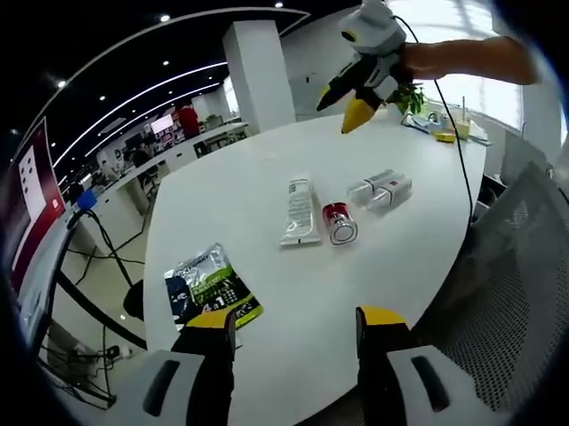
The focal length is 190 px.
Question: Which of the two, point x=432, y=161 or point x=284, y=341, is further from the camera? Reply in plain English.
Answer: Point x=432, y=161 is the more distant one.

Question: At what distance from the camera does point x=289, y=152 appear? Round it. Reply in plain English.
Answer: Roughly 64 centimeters.

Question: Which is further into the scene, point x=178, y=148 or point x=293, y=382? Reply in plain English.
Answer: The farther one is point x=178, y=148.

